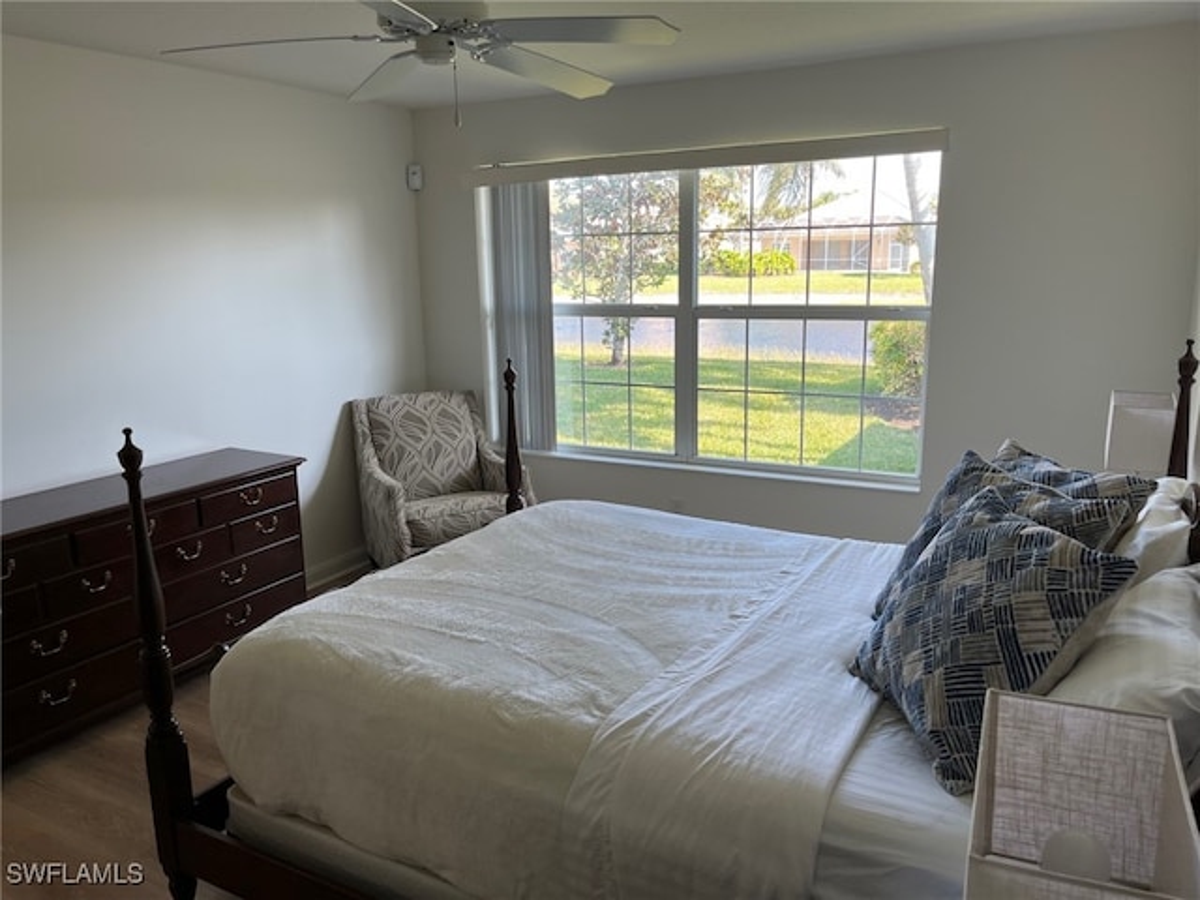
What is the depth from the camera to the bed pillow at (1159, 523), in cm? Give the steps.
Edges: (1193, 486), (1134, 582)
True size across the line of sight ≈ 22.3 cm
Size in pixels = √((1193 - 1134)² + (582 - 486)²) = 113 px
Focal length ≈ 840 px
Distance from the camera = focal length × true size / size in pixels = 840 × 22.3 / 113 = 165.8 cm
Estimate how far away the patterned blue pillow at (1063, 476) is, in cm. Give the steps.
Edges: (993, 456), (1149, 498)
True size across the line of sight ≈ 35.2 cm
Size in pixels = √((1149 - 993)² + (498 - 456)²) = 162 px
Distance from the camera = focal length × true size / size in pixels = 840 × 35.2 / 162 = 182.5 cm
